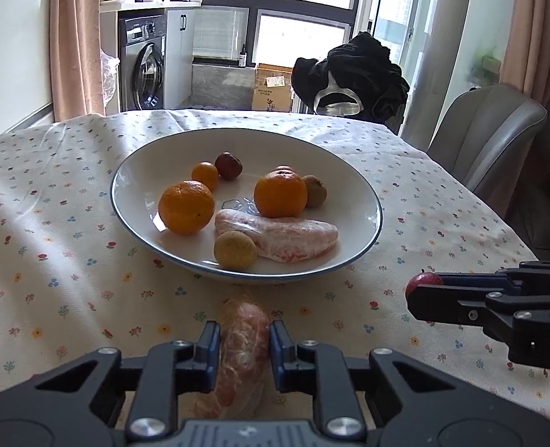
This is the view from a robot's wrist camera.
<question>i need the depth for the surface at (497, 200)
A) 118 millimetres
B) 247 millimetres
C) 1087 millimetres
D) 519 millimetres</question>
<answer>C)</answer>
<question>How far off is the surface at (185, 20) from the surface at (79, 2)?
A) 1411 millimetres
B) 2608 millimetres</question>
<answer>A)</answer>
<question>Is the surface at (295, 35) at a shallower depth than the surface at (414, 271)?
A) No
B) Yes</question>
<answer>A)</answer>
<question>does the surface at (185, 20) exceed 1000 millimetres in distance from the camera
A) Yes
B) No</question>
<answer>A)</answer>
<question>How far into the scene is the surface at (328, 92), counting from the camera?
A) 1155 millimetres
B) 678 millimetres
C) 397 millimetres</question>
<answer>A)</answer>
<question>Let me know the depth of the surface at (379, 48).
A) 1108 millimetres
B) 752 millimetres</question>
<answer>A)</answer>
